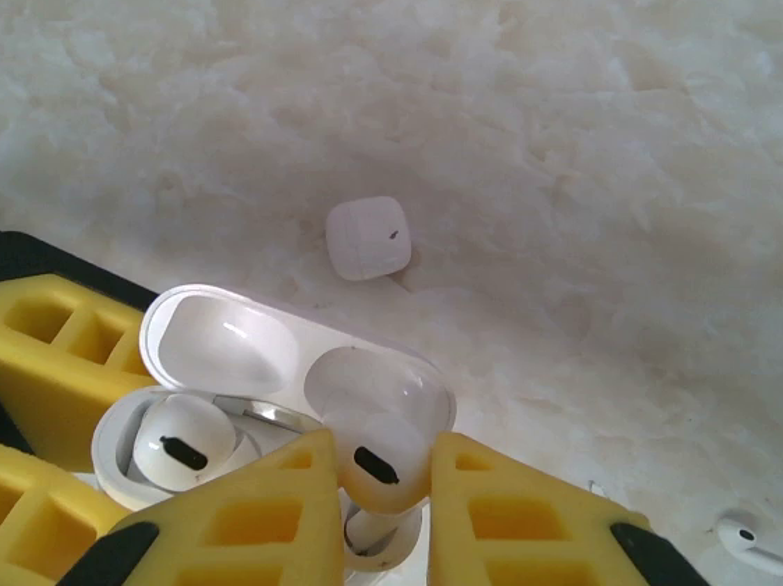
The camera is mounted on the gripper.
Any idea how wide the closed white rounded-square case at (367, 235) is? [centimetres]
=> approx. 4.5 centimetres
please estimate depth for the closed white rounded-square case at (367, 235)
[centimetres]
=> approx. 29.5 centimetres
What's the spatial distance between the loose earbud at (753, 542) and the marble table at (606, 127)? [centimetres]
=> approx. 22.6 centimetres
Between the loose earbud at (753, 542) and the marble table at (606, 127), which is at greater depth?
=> the marble table
